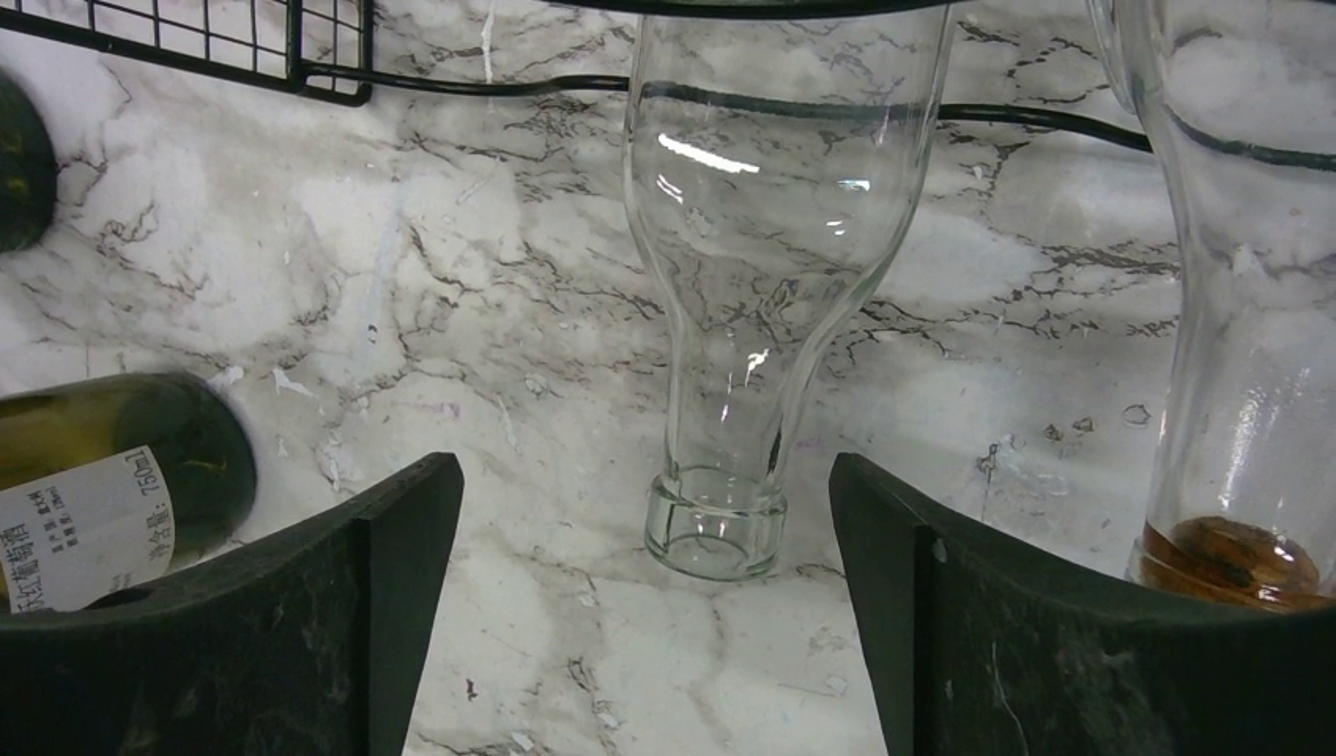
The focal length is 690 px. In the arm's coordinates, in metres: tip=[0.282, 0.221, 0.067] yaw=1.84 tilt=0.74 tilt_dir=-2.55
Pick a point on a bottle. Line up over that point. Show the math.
Bottle: at (126, 460)
Going straight down, the gripper lands at: (706, 415)
Offset right in the picture ≈ -0.172 m
Offset up in the picture ≈ -0.015 m
Picture right, in the arm's axes = (cos(yaw), sin(yaw)) = (cos(1.84), sin(1.84)) = (-0.266, 0.964)
Picture up, in the arm's axes = (-sin(yaw), cos(yaw)) = (-0.964, -0.266)
Move = offset right * picture right + offset up * picture up = -0.172 * (-0.266, 0.964) + (-0.015) * (-0.964, -0.266) = (0.060, -0.162) m
Goal = tip + move = (0.282, 0.221) + (0.060, -0.162) = (0.342, 0.059) m
Length of the move = sqrt(0.060^2 + (-0.162)^2) = 0.173 m
Lined up before moving (within 0.02 m)? 0.173 >= 0.02, so no
